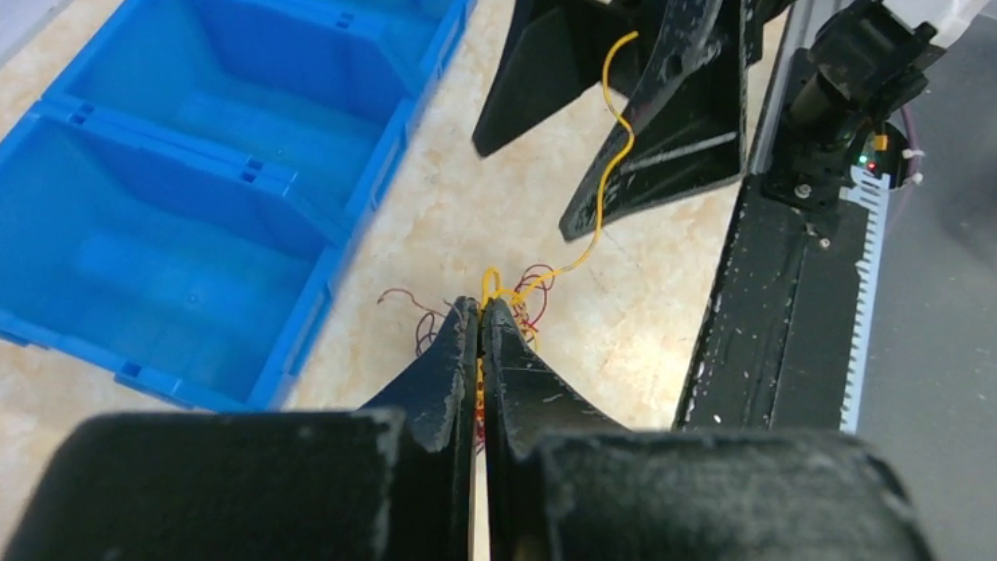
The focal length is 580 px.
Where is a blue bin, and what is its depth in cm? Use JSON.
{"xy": [137, 245], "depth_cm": 48.8}
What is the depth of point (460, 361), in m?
0.10
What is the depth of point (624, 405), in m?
0.46
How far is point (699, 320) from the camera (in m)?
0.49
